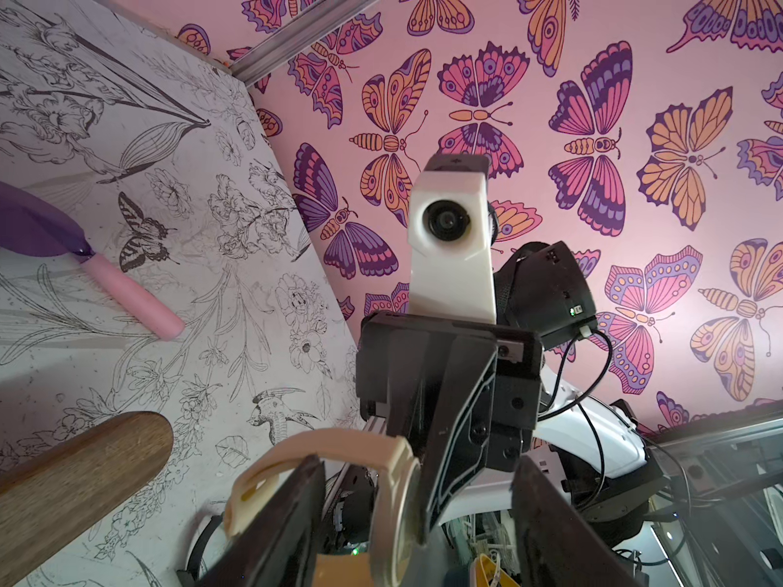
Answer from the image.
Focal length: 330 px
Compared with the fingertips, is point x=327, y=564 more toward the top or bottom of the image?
Bottom
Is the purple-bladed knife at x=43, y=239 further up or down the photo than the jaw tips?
Up
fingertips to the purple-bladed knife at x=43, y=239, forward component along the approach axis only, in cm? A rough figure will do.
19 cm
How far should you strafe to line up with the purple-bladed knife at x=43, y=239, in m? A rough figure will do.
Left: 0.31 m
